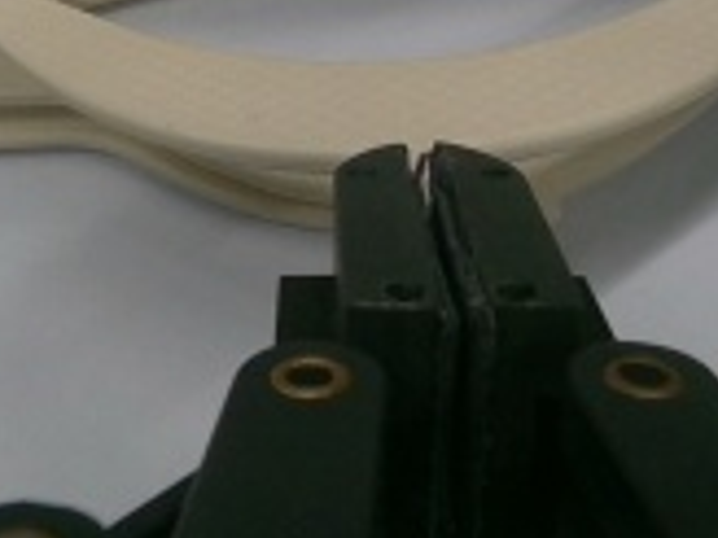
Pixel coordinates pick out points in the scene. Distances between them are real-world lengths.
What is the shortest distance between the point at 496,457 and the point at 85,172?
0.113 m

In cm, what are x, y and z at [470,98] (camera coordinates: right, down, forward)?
(1.3, -2.1, 11.4)

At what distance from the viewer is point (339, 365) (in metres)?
0.072

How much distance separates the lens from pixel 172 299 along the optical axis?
0.159 meters

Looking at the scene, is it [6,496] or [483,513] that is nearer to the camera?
[483,513]

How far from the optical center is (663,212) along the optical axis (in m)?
0.161

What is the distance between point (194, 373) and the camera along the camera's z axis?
0.154 meters

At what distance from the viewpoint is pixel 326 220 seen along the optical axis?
6.32 inches

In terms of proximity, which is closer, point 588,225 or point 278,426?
point 278,426

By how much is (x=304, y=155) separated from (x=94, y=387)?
65 mm

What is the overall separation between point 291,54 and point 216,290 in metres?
0.047

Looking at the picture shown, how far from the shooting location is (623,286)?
0.157 m

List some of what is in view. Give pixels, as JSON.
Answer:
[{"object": "hangers", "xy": [426, 94]}]

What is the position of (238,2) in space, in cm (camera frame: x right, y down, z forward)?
(-2.3, -5.2, 17.9)

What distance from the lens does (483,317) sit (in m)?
0.075

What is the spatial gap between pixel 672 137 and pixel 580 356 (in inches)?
4.09

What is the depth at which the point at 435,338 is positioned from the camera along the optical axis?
0.077 metres

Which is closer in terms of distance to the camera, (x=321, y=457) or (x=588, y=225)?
(x=321, y=457)
